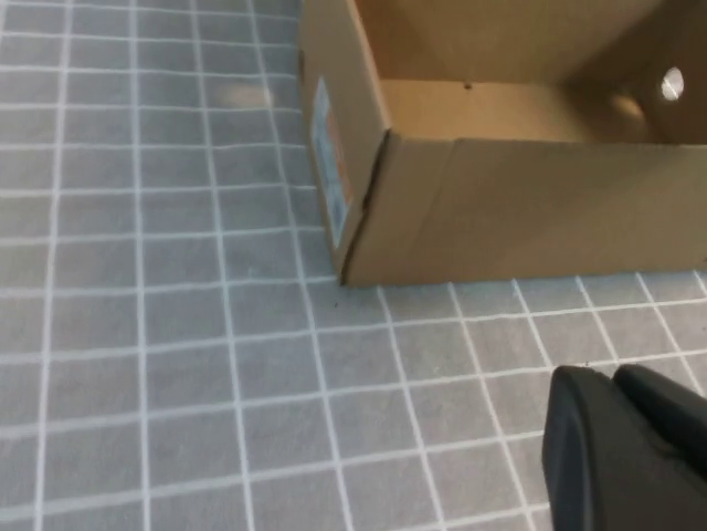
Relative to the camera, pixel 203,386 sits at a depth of 36.6 cm.
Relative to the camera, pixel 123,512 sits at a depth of 32.2 cm.
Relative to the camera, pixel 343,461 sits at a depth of 35.7 cm.
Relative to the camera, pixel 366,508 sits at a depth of 34.6 cm.
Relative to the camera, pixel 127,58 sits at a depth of 50.5 cm.
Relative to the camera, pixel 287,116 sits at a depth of 50.3 cm.
